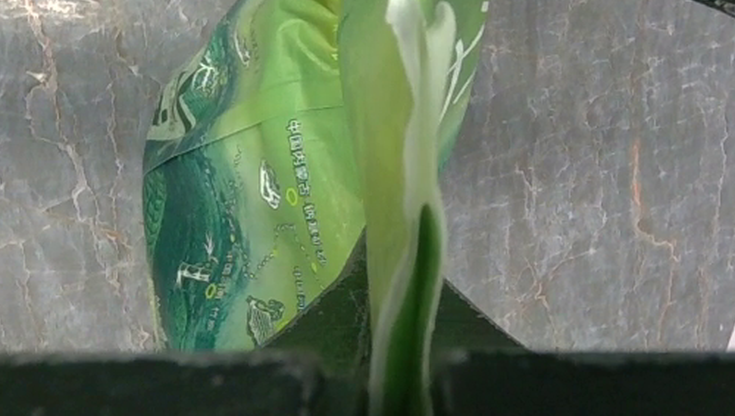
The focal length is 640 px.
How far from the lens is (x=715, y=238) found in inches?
20.18

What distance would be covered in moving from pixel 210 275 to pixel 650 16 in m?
0.35

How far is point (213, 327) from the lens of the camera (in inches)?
8.14

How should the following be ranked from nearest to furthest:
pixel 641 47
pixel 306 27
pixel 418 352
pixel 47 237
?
1. pixel 418 352
2. pixel 306 27
3. pixel 47 237
4. pixel 641 47

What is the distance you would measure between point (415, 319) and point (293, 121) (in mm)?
106

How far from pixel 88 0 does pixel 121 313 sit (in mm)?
180

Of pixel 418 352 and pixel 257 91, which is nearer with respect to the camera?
pixel 418 352

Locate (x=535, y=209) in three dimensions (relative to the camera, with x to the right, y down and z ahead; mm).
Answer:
(120, 1, 447)

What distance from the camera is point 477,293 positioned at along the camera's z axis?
1.509 feet

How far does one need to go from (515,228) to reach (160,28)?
10.47 inches

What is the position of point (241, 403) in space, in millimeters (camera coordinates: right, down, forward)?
(-6, 10, 33)

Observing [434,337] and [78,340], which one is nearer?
[434,337]

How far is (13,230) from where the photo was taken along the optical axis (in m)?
0.35

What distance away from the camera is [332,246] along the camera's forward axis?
0.577ft

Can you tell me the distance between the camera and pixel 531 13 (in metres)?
0.39

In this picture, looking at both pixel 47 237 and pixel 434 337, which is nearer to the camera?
pixel 434 337

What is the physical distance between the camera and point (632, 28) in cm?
41.4

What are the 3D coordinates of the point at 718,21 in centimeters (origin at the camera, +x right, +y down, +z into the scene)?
(25.2, -13.4, 43.2)

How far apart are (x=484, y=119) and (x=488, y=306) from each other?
14.3 centimetres

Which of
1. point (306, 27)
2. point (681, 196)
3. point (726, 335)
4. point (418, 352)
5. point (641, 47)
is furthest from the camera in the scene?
point (726, 335)

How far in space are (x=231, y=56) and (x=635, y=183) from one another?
35.9cm

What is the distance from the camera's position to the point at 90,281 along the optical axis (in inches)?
14.71

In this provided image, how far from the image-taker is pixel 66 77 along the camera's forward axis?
32.9 centimetres
